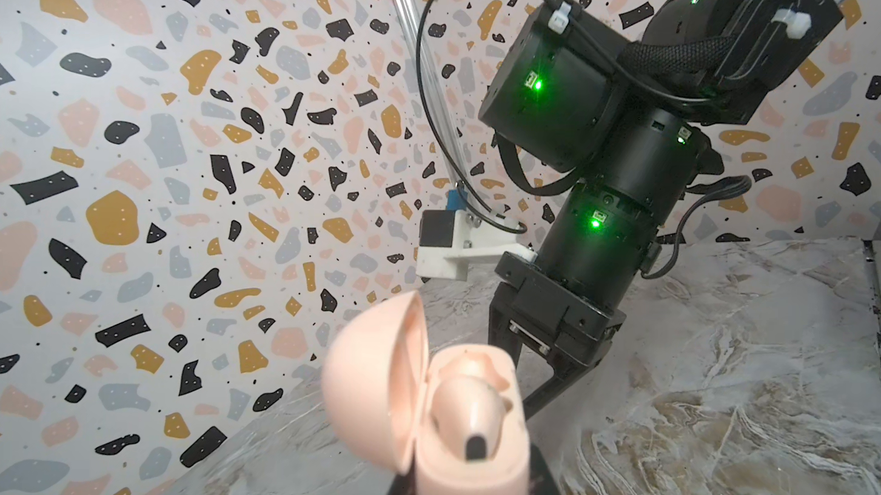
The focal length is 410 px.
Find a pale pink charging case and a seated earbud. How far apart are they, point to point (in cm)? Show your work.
Pale pink charging case: pixel (382, 380), depth ≈ 7.1 cm
Seated earbud: pixel (467, 411), depth ≈ 7.1 cm
Difference across the image ≈ 1.6 cm
Depth difference = 7.1 − 7.1 = 0.0 cm
Total distance = √(difference across the image² + depth difference²) = √(1.6² + 0.0²) = 1.6 cm
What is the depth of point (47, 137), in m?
0.49
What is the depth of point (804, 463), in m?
0.32
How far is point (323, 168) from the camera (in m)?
0.76
